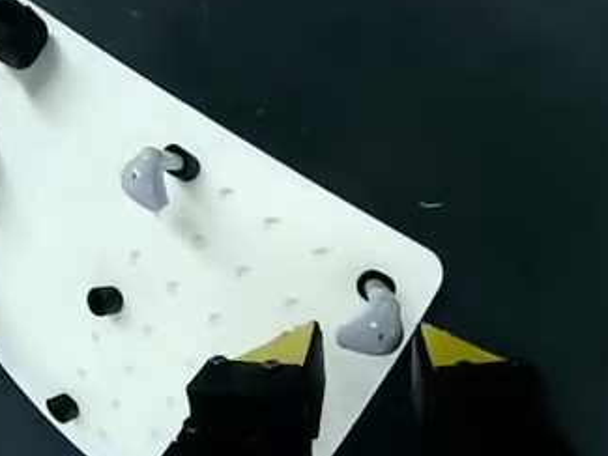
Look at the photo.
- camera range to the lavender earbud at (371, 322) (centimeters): 10.0
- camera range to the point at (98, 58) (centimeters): 15.3
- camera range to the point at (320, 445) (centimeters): 12.9
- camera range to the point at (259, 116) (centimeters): 15.0
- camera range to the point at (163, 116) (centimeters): 14.5
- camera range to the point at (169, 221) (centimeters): 14.1
